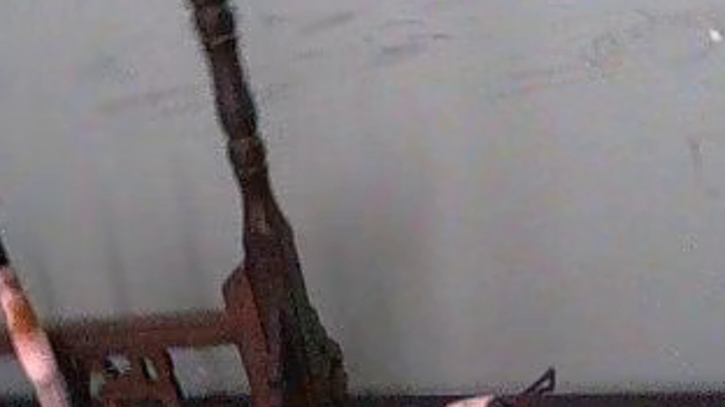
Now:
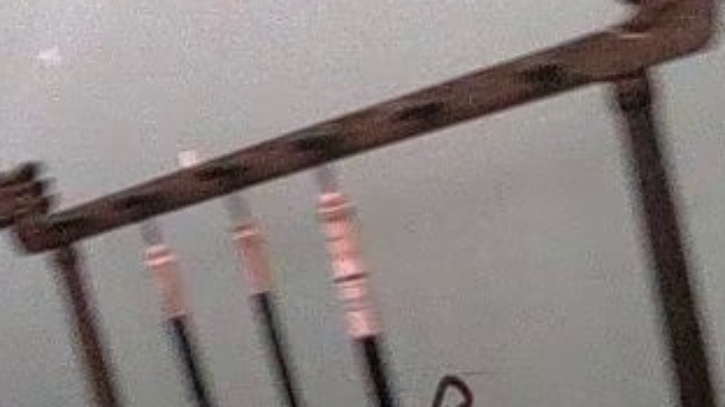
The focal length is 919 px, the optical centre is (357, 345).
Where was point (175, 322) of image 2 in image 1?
out of view
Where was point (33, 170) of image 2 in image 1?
out of view
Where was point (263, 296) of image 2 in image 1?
out of view
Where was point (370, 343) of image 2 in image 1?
out of view
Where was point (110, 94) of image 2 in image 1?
out of view
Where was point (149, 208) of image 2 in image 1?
out of view
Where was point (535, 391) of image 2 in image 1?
out of view
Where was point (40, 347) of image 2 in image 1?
out of view
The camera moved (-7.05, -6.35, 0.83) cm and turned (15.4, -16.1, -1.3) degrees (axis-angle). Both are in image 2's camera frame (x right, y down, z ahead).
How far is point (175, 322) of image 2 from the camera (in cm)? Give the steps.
Match in image 1: out of view, so can't triangulate
Depth by eye ~ 35.6 cm
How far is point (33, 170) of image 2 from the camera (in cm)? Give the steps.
Match in image 1: out of view, so can't triangulate
Depth by eye ~ 39.7 cm
